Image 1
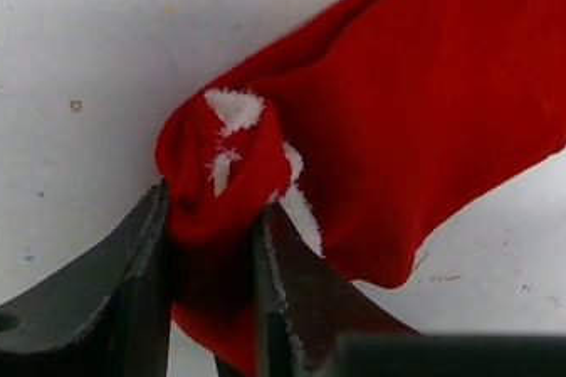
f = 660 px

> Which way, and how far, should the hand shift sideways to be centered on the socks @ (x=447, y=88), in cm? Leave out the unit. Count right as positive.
5.9
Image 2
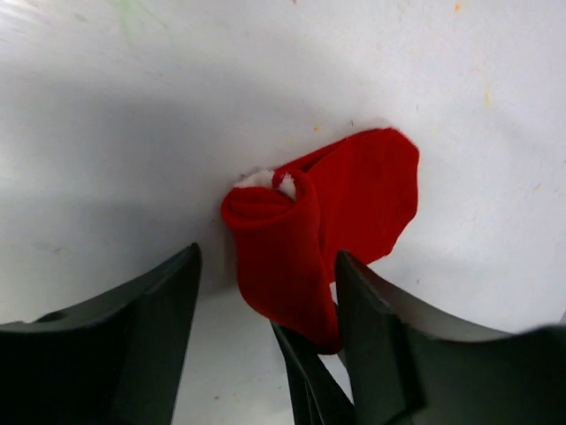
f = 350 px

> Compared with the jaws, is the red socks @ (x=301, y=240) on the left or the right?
right
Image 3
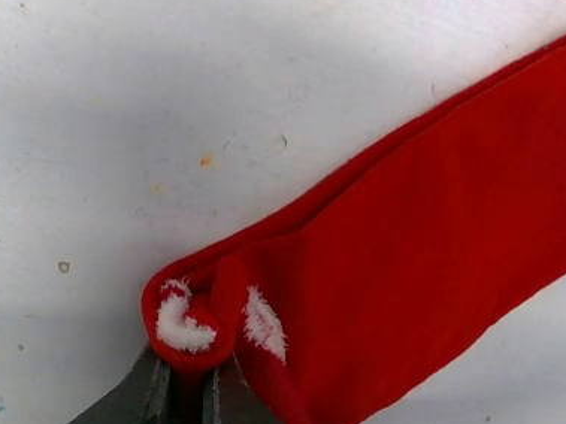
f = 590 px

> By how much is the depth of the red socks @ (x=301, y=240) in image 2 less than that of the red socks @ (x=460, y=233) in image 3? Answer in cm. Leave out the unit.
4.0
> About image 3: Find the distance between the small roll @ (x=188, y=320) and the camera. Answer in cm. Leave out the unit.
13.8
